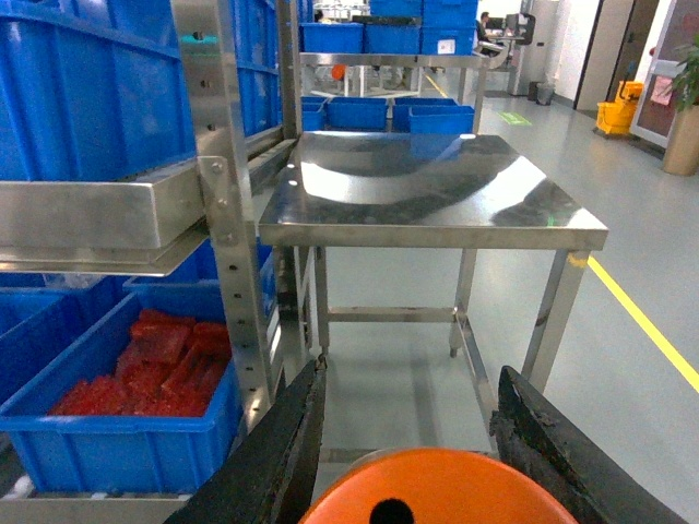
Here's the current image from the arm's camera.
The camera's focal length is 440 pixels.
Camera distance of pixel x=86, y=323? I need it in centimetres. 116 centimetres
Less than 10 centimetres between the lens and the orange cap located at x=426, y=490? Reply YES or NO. YES
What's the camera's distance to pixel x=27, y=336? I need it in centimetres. 97 centimetres
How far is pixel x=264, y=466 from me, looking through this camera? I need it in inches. 3 inches
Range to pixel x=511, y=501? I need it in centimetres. 8 centimetres
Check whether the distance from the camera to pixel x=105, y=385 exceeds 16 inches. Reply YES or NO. YES
